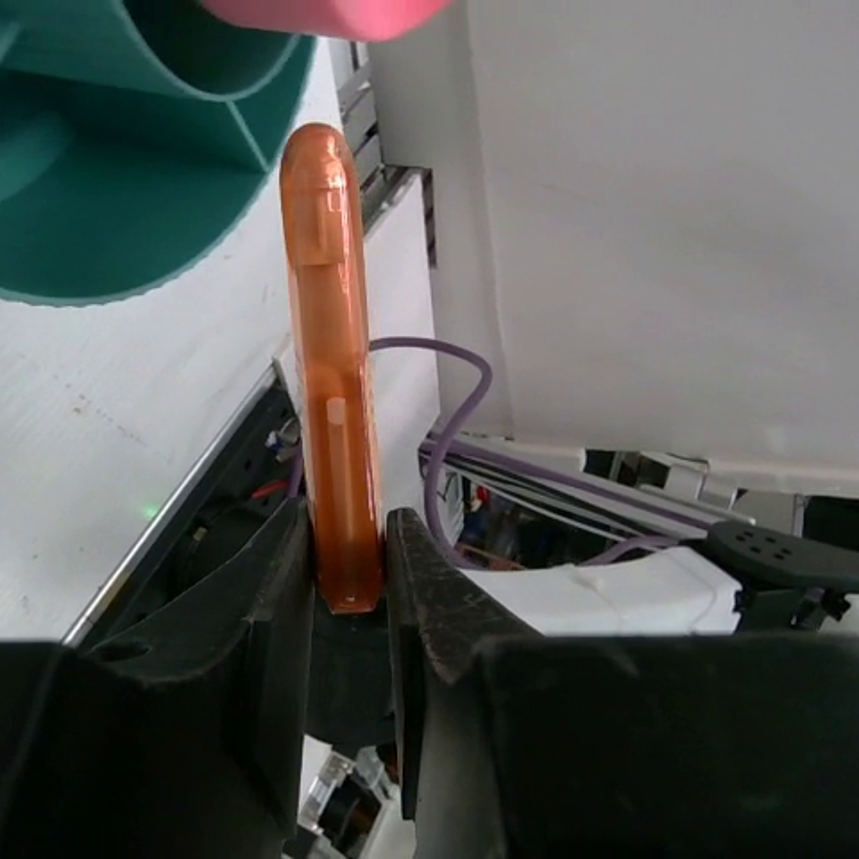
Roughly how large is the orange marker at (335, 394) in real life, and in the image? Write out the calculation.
Physical span ≈ 8.3 cm
Edges: (314, 124), (353, 612)
Apparent span = √((353 − 314)² + (612 − 124)²) = 490 px
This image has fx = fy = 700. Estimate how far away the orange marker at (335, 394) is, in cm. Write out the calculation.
Distance = focal length × physical span ÷ apparent span = 700 × 8.3 ÷ 490 = 11.9 cm
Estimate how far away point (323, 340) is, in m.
0.115
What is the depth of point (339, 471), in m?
0.121
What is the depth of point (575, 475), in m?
0.661
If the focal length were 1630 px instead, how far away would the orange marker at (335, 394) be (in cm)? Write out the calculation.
Distance = focal length × physical span ÷ apparent span = 1630 × 8.3 ÷ 490 = 27.6 cm
